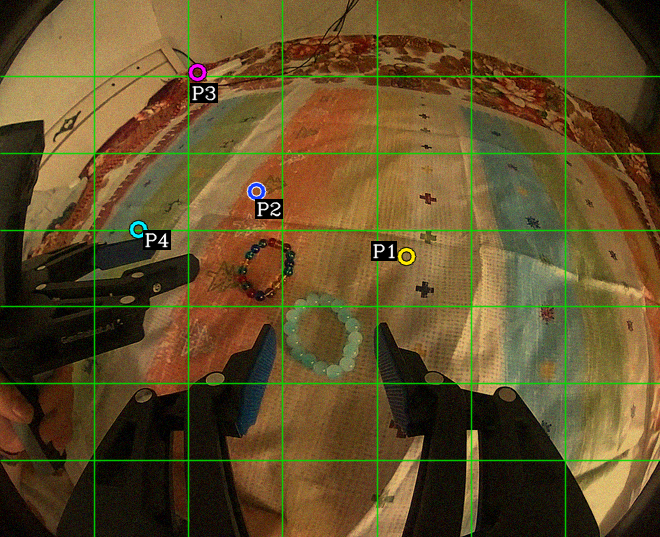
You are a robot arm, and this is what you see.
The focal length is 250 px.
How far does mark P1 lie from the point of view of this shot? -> 227 millimetres
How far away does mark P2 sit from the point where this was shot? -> 302 millimetres
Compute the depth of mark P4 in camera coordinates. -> 294 millimetres
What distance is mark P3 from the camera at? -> 663 millimetres
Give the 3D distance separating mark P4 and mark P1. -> 361 millimetres
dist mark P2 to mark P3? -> 878 millimetres
